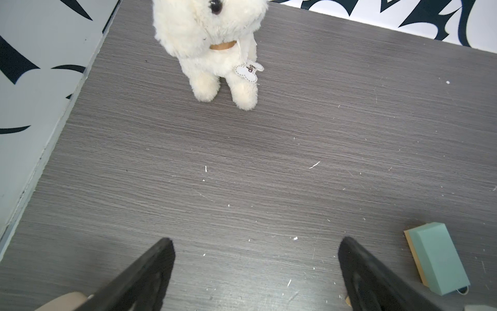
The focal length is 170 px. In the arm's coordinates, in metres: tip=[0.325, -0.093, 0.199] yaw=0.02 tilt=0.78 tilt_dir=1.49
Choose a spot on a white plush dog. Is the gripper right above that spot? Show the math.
White plush dog: pixel (204, 30)
Going straight down, the gripper lands at: (242, 222)
Offset right in the image ≈ -0.045 m
Offset up in the image ≈ 0.174 m
Image right, in the arm's axes = (cos(yaw), sin(yaw)) = (cos(0.02), sin(0.02)) = (1.000, 0.020)
Image up, in the arm's axes = (-sin(yaw), cos(yaw)) = (-0.020, 1.000)
Move = offset right * image right + offset up * image up = -0.045 * (1.000, 0.020) + 0.174 * (-0.020, 1.000) = (-0.048, 0.173) m
Goal = tip + move = (0.325, -0.093) + (-0.048, 0.173) = (0.277, 0.080) m
Distance to move = sqrt((-0.048)^2 + 0.173^2) = 0.180 m
Lined up (within 0.02 m)? 0.180 >= 0.02, so no
